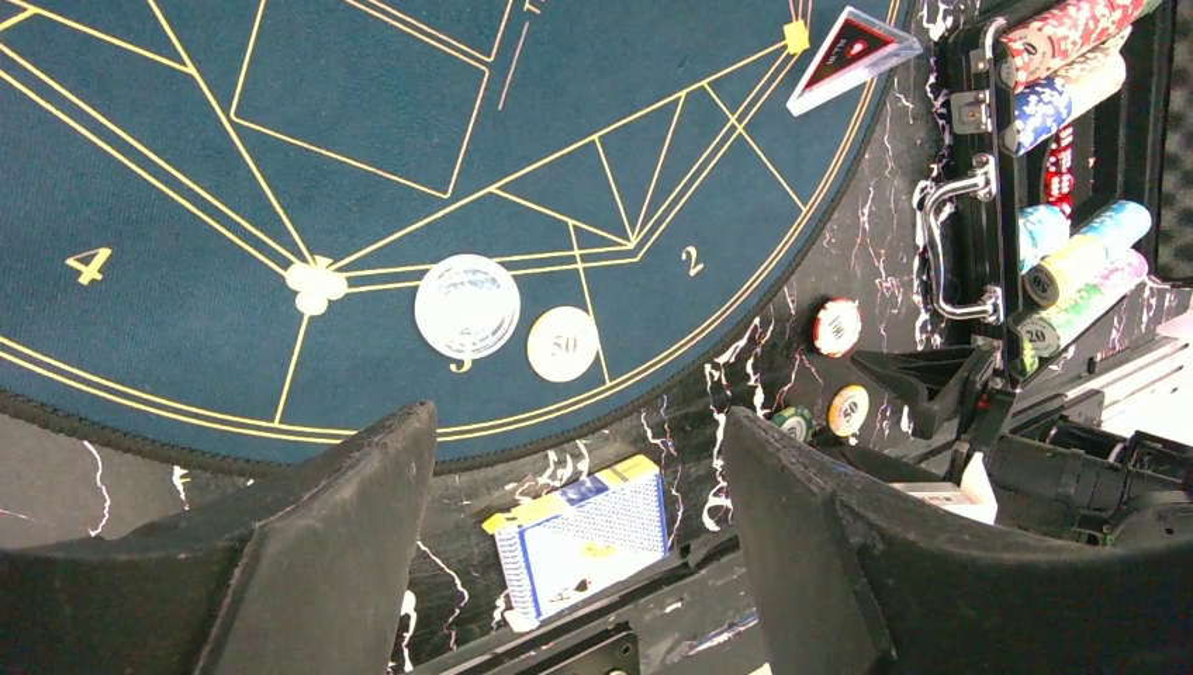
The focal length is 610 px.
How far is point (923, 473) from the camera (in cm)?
40.8
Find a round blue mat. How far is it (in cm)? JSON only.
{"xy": [422, 169], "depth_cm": 26.7}
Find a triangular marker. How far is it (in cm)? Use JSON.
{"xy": [851, 49], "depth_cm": 34.6}
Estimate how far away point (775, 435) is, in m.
0.12
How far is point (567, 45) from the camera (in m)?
0.28
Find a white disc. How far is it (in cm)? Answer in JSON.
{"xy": [467, 305], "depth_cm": 29.2}
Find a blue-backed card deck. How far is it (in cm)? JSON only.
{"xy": [584, 537], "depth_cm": 34.3}
